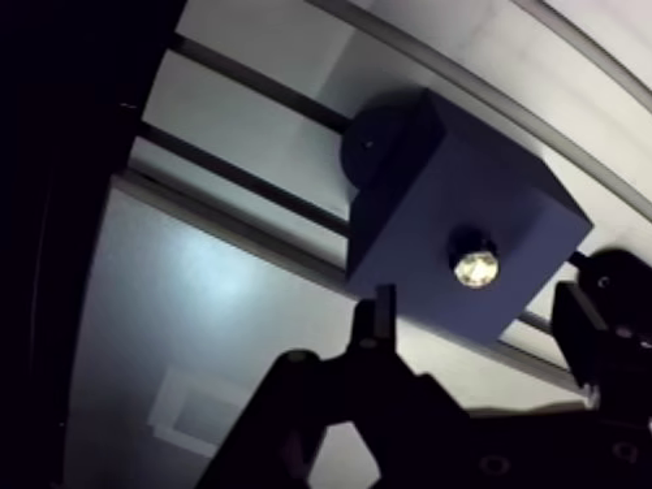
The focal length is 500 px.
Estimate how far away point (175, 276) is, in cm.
26.5
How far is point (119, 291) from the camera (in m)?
0.268
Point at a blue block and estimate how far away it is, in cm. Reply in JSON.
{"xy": [439, 195], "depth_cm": 18.2}
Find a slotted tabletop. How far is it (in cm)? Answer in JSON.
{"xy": [204, 299], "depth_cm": 27.4}
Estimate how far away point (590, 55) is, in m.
0.227
